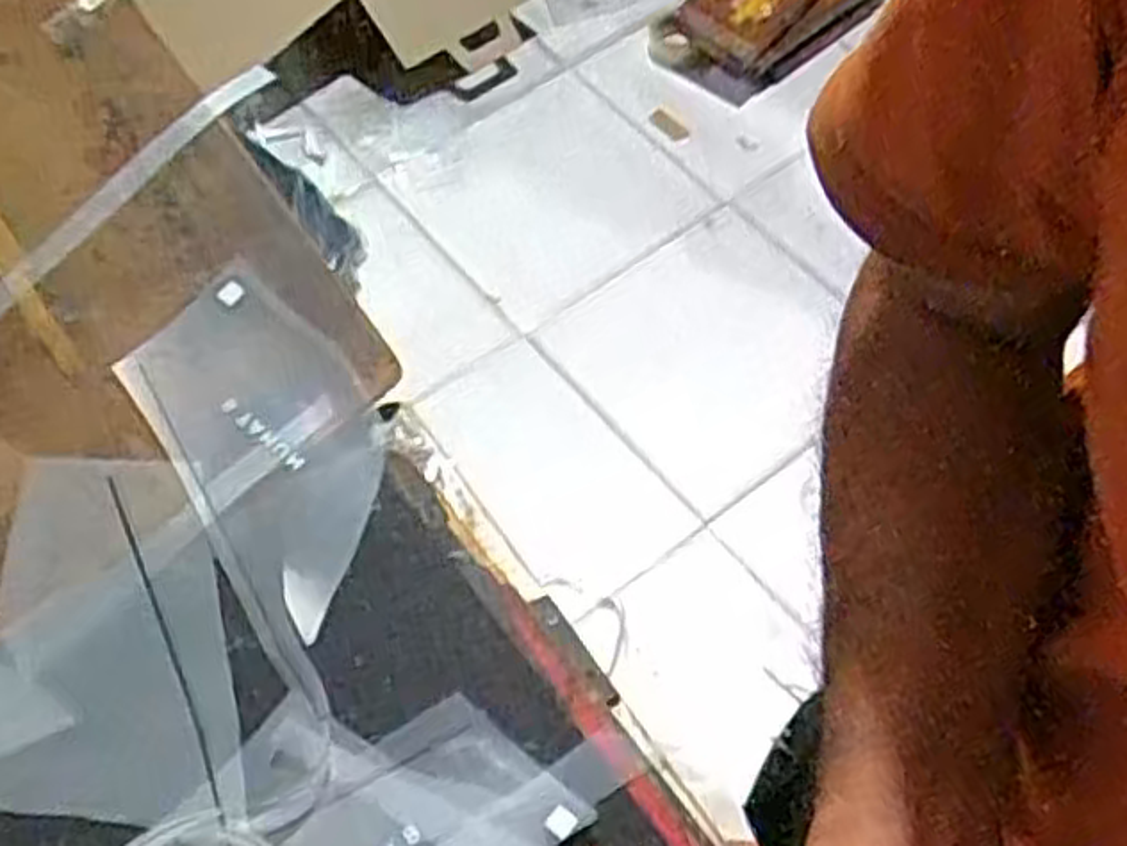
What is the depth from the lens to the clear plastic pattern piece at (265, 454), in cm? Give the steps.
Edges: (124, 356), (314, 641)
Actual size parallel to the image plane ≈ 21.9 cm
Size in the image = √((314 - 124)² + (641 - 356)²) = 343 px
Focal length ≈ 1170 px
Distance from the camera = focal length · actual size / size in the image = 1170 · 21.9 / 343 = 74.7 cm
